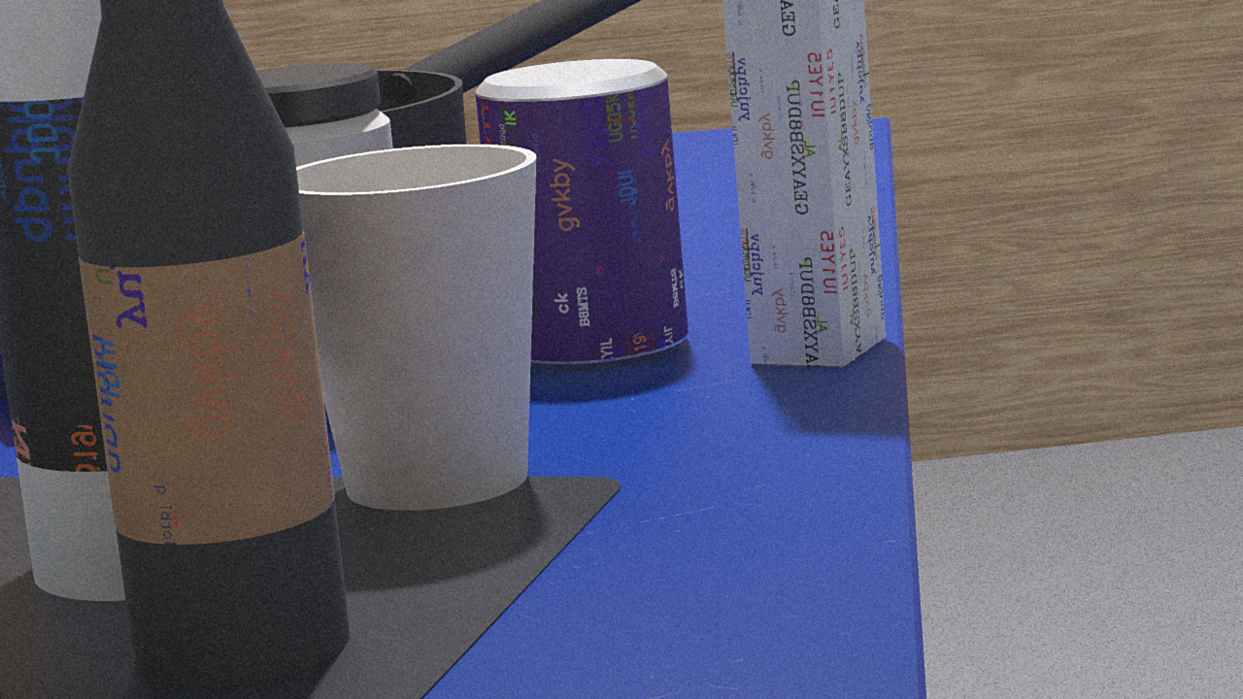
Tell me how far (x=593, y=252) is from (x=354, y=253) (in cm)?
19.2

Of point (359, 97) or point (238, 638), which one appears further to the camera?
point (359, 97)

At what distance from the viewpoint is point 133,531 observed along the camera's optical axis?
0.721 meters

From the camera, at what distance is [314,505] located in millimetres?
726

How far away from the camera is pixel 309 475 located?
2.375 ft

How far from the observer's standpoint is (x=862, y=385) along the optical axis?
3.193ft

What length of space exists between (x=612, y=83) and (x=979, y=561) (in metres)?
2.274

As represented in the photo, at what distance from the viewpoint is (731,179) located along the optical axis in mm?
1408

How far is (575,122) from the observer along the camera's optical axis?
3.293ft

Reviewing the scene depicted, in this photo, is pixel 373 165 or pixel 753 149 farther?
pixel 753 149

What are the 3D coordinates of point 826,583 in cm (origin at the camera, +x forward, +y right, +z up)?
(76.3, 5.8, -6.6)

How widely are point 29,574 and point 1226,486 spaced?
2.751m

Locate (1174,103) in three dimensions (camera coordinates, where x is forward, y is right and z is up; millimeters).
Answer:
(3563, 729, 325)

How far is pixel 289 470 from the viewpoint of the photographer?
71.7 centimetres

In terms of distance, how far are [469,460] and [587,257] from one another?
0.171 metres

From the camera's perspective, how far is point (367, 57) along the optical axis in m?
3.455

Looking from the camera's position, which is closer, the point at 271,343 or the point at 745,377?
the point at 271,343

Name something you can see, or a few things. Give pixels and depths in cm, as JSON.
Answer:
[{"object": "cup", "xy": [424, 318], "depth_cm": 84.3}]
